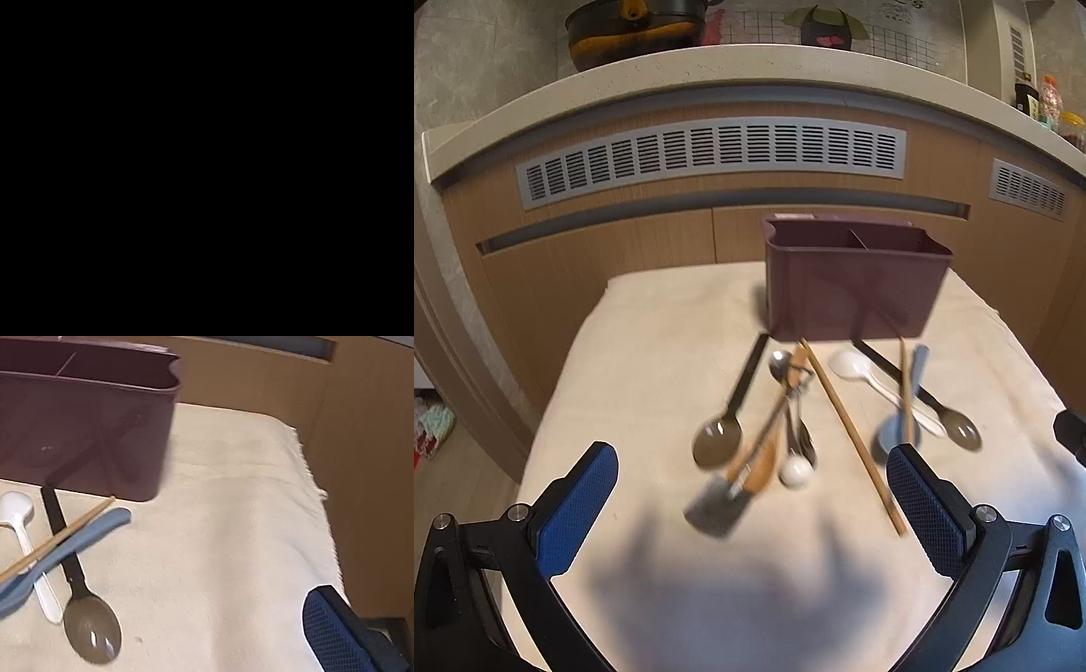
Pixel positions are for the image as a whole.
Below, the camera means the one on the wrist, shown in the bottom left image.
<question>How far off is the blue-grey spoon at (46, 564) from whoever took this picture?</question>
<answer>The camera is separated from the blue-grey spoon at (46, 564) by 0.241 meters.</answer>
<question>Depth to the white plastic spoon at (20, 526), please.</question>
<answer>The range from the camera to the white plastic spoon at (20, 526) is 0.264 meters.</answer>
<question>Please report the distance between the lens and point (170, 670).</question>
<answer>The camera sees point (170, 670) at a depth of 0.208 meters.</answer>
